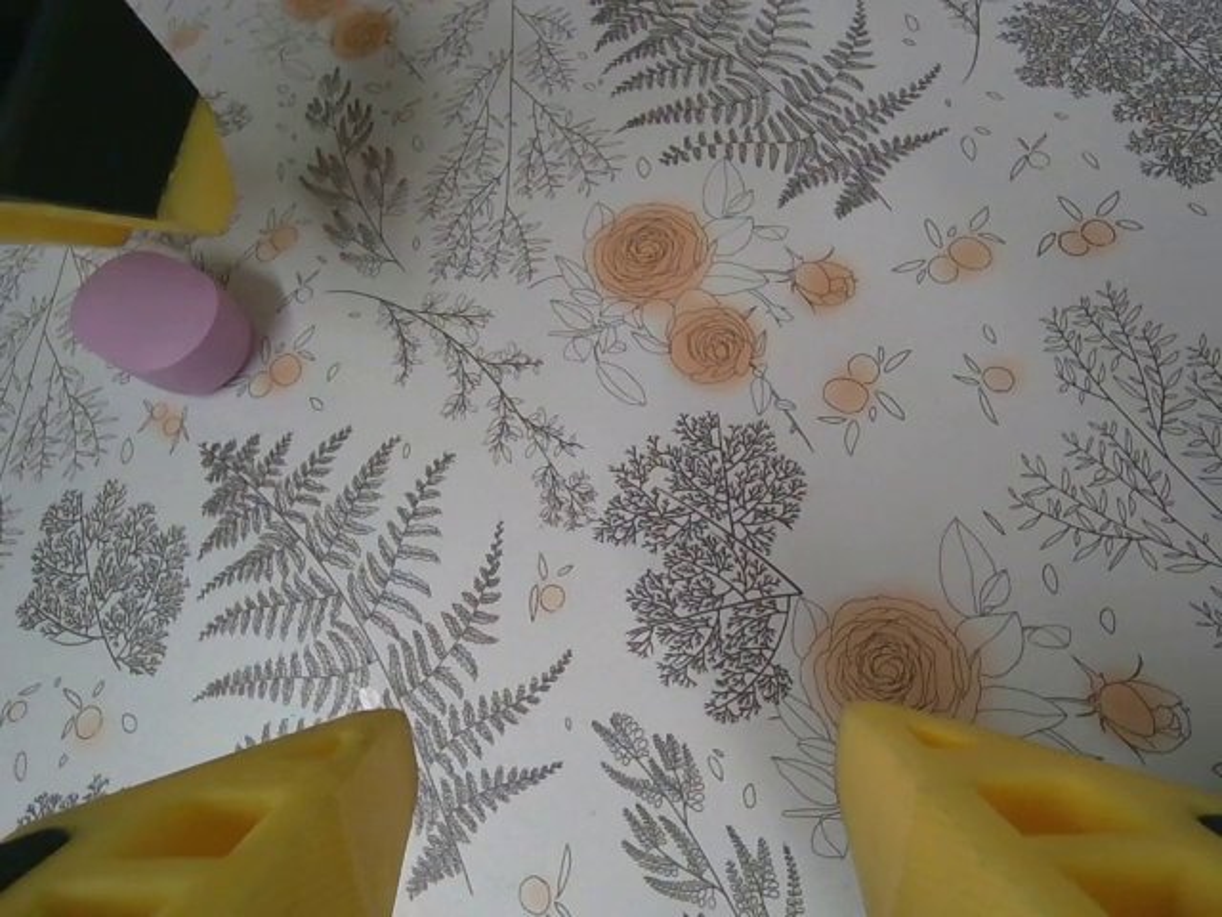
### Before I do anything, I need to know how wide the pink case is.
My estimate is 1.6 inches.

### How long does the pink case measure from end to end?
close to 2.3 inches

